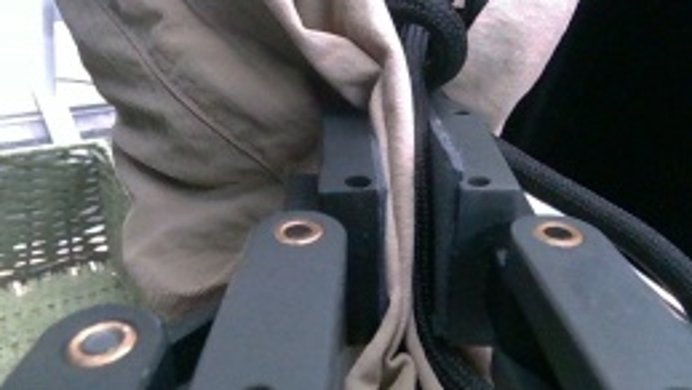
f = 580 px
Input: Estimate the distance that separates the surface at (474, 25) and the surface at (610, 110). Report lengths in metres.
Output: My estimate is 1.413 m.
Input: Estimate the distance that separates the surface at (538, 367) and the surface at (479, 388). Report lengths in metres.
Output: My estimate is 0.020 m.
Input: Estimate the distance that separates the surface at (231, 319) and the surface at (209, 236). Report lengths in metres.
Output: My estimate is 0.078 m.
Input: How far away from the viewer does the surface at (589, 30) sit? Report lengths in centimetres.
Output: The depth is 140.3 cm.
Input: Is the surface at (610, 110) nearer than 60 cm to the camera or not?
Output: no
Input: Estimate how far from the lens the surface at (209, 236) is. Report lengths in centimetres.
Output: 13.9 cm.
